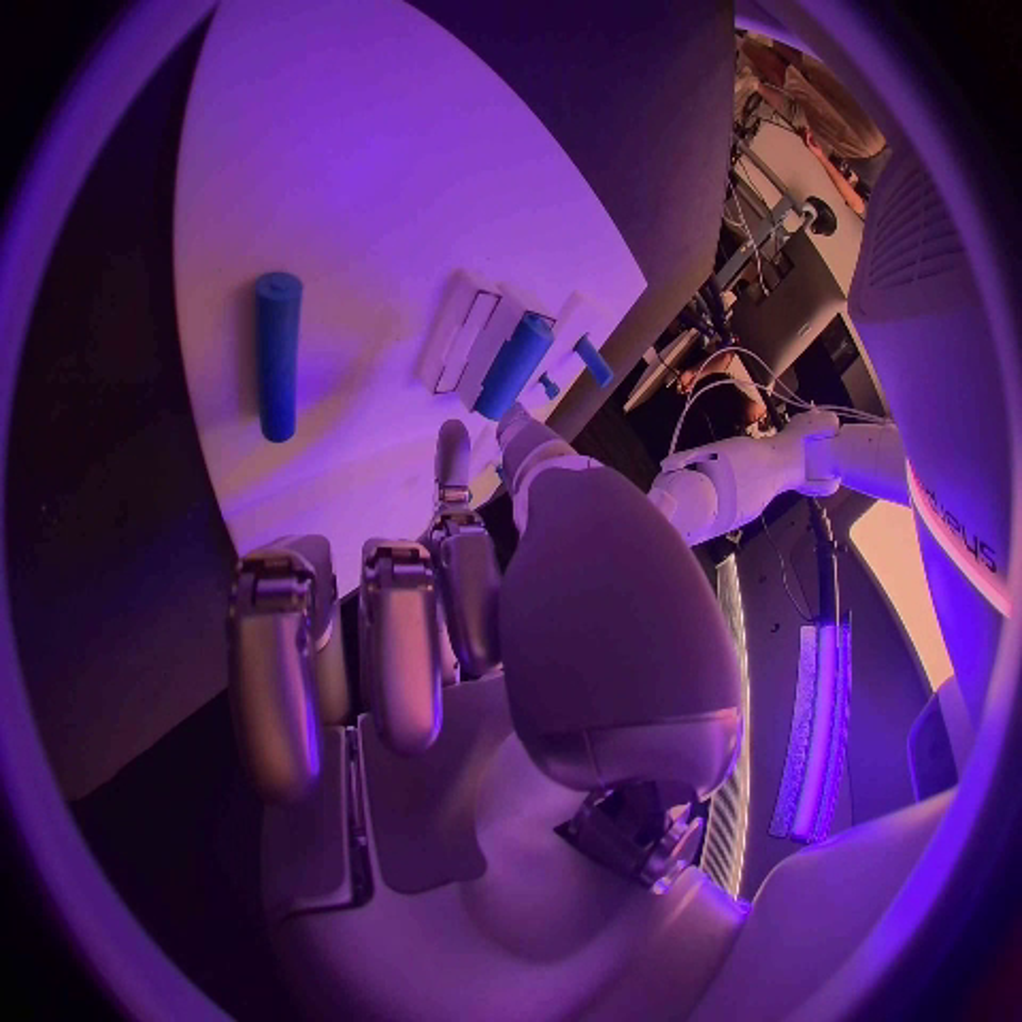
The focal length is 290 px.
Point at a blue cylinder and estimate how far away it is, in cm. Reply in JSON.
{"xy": [277, 352], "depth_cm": 6.5}
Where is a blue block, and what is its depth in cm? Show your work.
Pixel: (512, 365)
Edge pixels: (496, 355), (530, 377)
Apparent size = √((530 − 496)² + (377 − 355)²) = 40 px
True size ≈ 2.3 cm
Distance from the camera = focal length × true size / apparent size = 290 × 2.3 / 40 = 16.7 cm
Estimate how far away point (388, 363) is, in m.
0.123
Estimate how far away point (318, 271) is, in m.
0.069
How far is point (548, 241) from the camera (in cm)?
13.0
